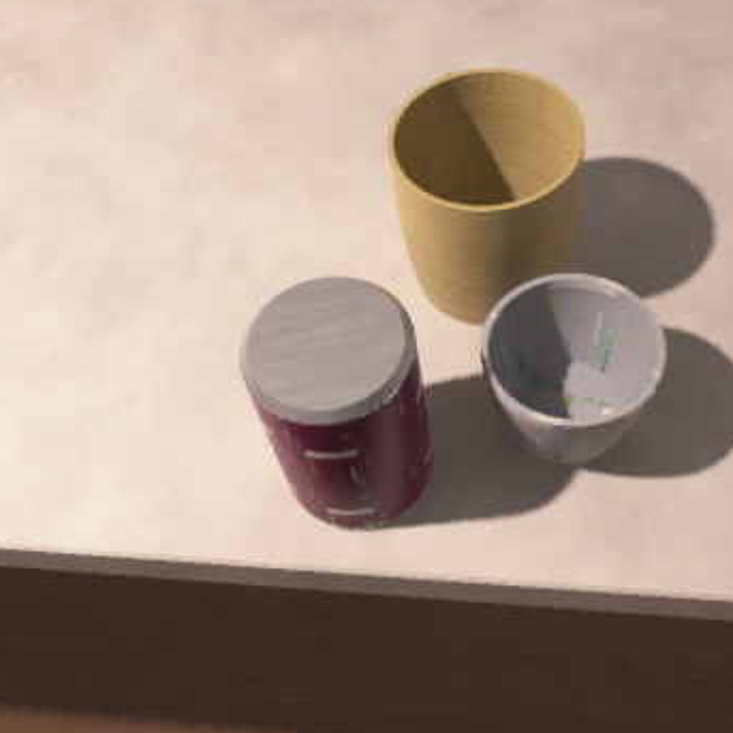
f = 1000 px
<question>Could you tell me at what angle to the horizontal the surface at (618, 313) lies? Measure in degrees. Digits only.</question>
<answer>82</answer>
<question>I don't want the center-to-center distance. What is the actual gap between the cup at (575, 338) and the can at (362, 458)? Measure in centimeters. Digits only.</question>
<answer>2.8</answer>
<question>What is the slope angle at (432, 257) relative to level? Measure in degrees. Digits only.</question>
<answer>87</answer>
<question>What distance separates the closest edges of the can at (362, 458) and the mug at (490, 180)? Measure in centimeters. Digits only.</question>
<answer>5.6</answer>
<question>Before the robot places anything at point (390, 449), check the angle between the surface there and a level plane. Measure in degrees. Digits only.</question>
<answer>90</answer>
